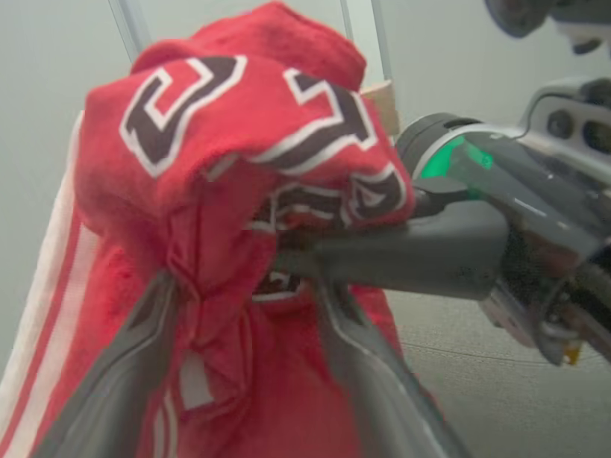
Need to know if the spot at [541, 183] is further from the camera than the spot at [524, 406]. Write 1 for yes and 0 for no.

0

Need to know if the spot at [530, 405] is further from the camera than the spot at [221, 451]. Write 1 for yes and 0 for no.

1

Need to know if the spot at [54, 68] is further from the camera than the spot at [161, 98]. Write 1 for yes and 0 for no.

1

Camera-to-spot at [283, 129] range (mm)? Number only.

66

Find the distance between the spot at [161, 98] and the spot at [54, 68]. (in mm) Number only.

665

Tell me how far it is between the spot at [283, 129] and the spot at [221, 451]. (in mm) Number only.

95

